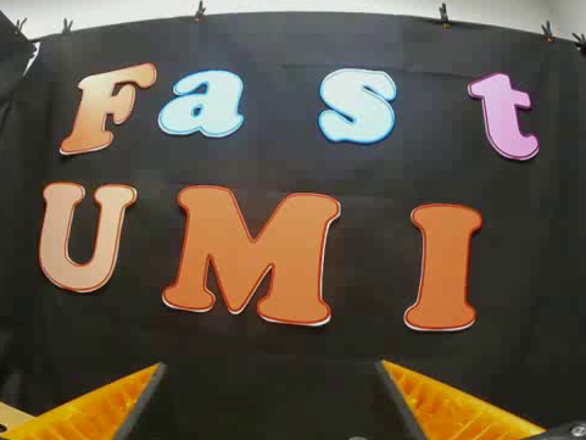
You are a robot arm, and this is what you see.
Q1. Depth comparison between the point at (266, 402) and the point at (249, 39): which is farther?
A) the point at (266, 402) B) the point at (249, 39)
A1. B)

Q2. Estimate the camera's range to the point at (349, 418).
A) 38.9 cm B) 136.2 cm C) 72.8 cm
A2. C)

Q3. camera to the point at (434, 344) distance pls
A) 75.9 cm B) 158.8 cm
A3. A)

